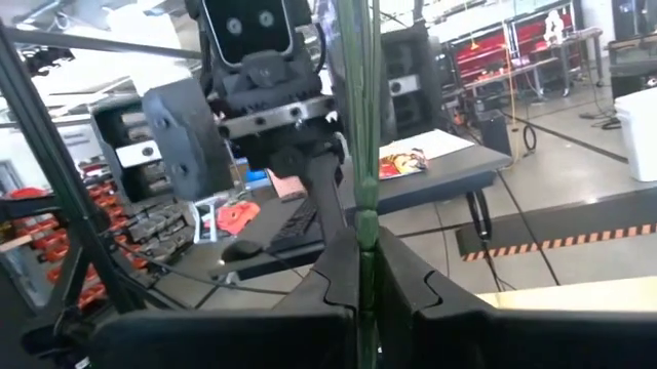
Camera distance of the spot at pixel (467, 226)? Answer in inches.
~98.3 inches
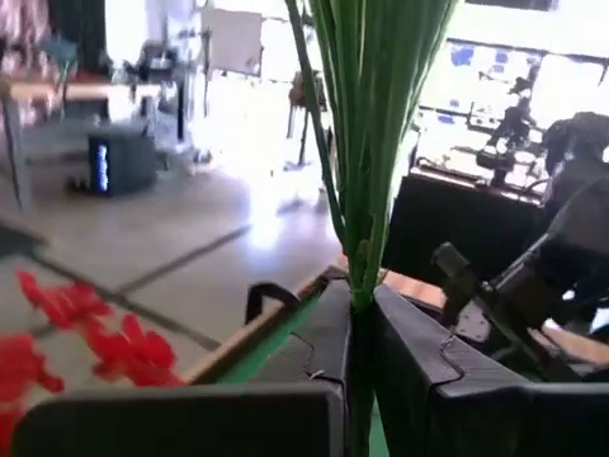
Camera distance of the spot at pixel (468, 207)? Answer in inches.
~69.7 inches
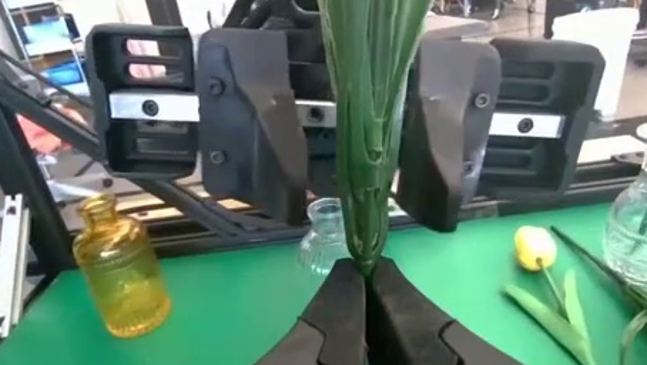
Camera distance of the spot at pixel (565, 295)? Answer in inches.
~14.8 inches
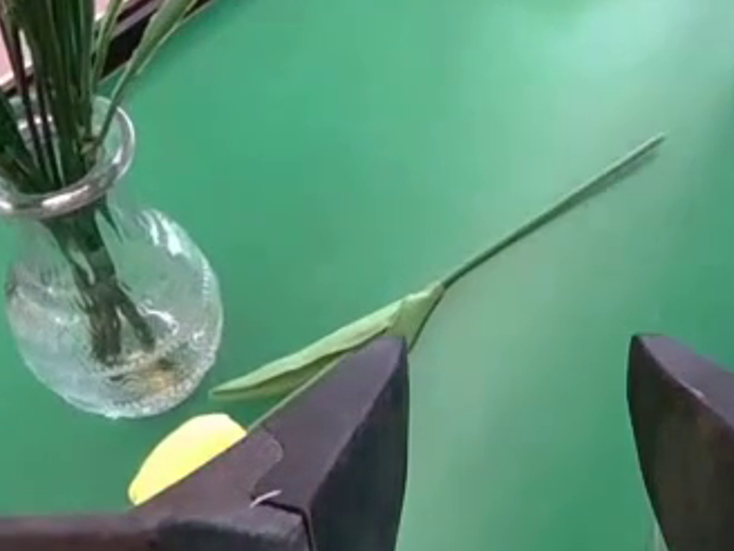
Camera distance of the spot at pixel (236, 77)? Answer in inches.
~17.2 inches
